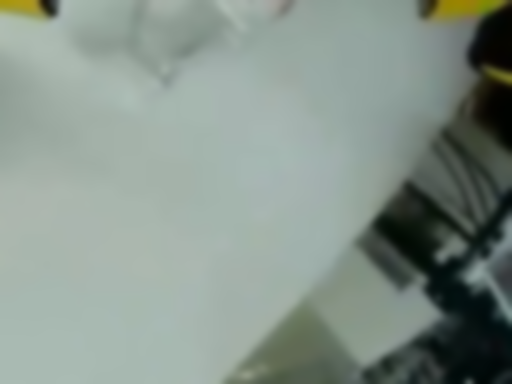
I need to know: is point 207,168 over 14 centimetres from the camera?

yes

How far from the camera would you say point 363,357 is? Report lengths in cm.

about 181.5 centimetres

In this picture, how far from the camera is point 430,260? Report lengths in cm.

about 62.9 centimetres

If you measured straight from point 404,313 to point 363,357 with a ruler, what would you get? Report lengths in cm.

about 29.8 centimetres

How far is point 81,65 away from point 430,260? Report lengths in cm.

about 60.5 centimetres

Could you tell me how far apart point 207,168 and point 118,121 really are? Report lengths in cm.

about 8.3 centimetres

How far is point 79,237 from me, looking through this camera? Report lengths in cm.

about 24.9 centimetres

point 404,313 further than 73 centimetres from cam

yes

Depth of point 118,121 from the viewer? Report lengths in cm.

about 21.4 centimetres

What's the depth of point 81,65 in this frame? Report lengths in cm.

about 17.8 centimetres

